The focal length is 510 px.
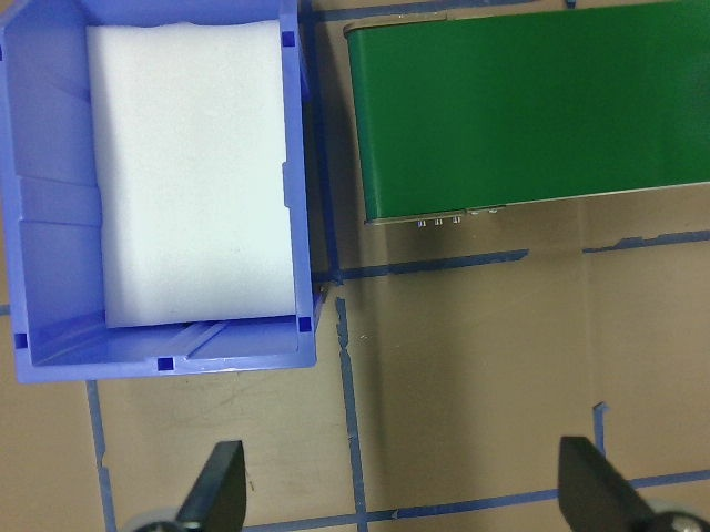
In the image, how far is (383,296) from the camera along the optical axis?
0.49 meters

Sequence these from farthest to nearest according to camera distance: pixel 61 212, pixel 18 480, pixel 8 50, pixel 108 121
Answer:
pixel 18 480, pixel 108 121, pixel 61 212, pixel 8 50

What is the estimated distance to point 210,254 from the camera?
447 mm

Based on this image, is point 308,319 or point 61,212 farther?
point 61,212

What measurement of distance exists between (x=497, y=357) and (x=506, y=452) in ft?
0.31

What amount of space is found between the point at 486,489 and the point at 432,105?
0.37m

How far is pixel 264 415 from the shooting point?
1.621 ft

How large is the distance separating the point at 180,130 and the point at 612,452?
1.663 ft

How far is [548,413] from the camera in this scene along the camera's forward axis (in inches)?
19.67

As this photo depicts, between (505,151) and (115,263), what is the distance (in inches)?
13.46

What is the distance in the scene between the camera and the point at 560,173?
415 millimetres

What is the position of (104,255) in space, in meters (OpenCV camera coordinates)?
(-0.220, -0.010, 0.444)

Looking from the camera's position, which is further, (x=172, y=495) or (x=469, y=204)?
(x=172, y=495)

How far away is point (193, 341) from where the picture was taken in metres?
0.39

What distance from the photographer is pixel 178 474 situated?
49.6cm

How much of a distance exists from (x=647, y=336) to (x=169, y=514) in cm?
49.3

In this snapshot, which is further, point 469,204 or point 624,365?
point 624,365

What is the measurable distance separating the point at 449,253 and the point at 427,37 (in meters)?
0.19

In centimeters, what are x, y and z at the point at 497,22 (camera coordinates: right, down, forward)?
(11.0, -19.4, 40.7)

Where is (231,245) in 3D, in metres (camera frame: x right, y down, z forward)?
(-0.112, -0.018, 0.447)

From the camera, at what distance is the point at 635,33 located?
411 mm

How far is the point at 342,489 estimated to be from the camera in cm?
50.0

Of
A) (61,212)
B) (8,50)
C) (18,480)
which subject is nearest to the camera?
(8,50)
